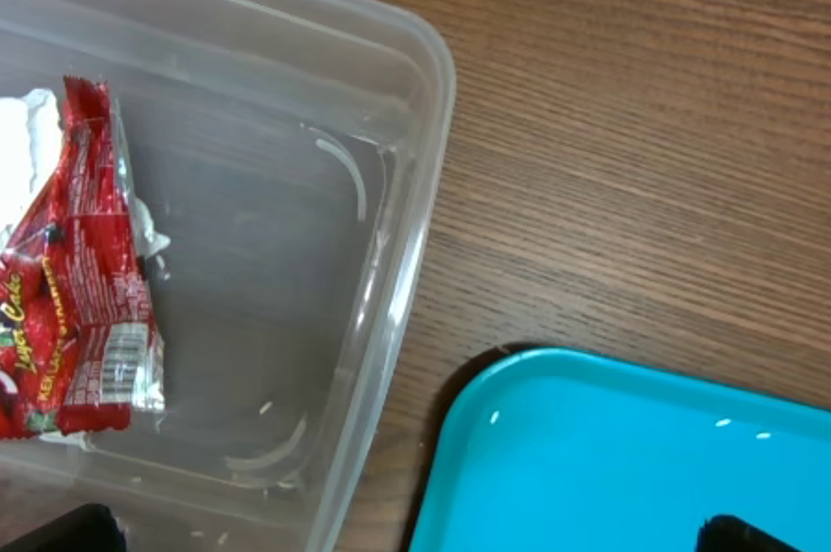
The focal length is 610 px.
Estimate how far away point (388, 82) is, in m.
0.261
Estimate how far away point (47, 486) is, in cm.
26.6
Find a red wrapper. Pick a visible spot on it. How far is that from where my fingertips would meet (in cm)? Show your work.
Where the fingertips would meet: at (404, 539), depth ≈ 9.5 cm
Red wrapper: at (63, 351), depth ≈ 22.4 cm
Forward = object depth − fingertip depth = 22.4 − 9.5 = 12.9 cm
Right of the fingertips ≈ -12.9 cm
Down from the fingertips ≈ -2.4 cm
Straight-line distance = √(forward² + right² + down²) = √(12.9² + (-12.9)² + (-2.4)²) = 18.4 cm
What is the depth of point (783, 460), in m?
0.275
